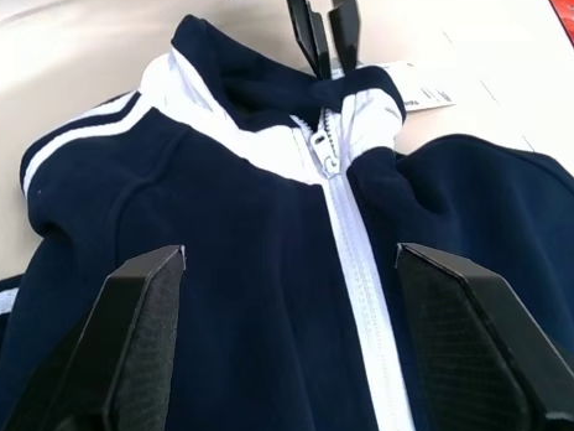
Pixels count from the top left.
(1) what depth is the spot at pixel (40, 206) at
A) 34 cm B) 19 cm C) 60 cm
Solution: B
(2) Which of the spot at pixel (16, 172) and the spot at pixel (134, 52) is at the front, depth-wise?
A) the spot at pixel (134, 52) B) the spot at pixel (16, 172)
Solution: B
(3) Which is at less depth: the spot at pixel (56, 270) or the spot at pixel (68, 47)?
A) the spot at pixel (68, 47) B) the spot at pixel (56, 270)
Solution: B
(4) How do the spot at pixel (52, 264) and the spot at pixel (454, 333) compare, which is closer to the camera?
A) the spot at pixel (52, 264) B) the spot at pixel (454, 333)
Solution: B
